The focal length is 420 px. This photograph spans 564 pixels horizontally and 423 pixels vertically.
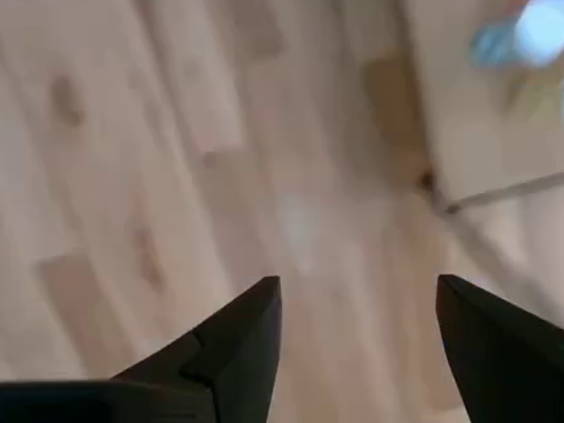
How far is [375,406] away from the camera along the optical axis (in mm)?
338

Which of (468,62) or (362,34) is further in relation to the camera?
(362,34)

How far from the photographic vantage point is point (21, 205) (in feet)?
1.02

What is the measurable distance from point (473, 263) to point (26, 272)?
0.33 meters

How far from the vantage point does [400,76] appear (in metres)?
0.27

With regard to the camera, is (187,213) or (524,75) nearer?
(524,75)

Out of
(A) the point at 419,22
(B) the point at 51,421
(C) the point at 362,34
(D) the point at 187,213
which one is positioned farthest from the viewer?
(D) the point at 187,213

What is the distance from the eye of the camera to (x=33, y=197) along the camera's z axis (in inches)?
12.14

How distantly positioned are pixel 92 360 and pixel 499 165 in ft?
1.07

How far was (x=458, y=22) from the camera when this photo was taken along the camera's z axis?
0.23 meters

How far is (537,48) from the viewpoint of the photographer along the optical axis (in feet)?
0.58

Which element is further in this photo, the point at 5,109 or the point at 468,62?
the point at 5,109

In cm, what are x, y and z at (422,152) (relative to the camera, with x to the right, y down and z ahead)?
(9.8, -4.1, 28.6)

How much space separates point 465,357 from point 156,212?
257 millimetres

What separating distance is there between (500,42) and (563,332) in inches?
8.46

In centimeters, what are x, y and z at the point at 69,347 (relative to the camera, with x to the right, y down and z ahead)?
(-16.1, 10.4, 33.6)

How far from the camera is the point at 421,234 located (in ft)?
0.98

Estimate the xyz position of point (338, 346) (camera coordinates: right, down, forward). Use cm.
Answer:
(4.5, 10.6, 32.5)

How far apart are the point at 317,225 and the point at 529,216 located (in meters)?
0.16

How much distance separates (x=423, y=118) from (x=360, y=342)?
0.17 metres

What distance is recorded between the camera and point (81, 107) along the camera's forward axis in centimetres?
29.4

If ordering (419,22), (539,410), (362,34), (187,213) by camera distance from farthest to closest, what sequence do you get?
(187,213), (362,34), (419,22), (539,410)

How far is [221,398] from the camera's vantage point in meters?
0.06
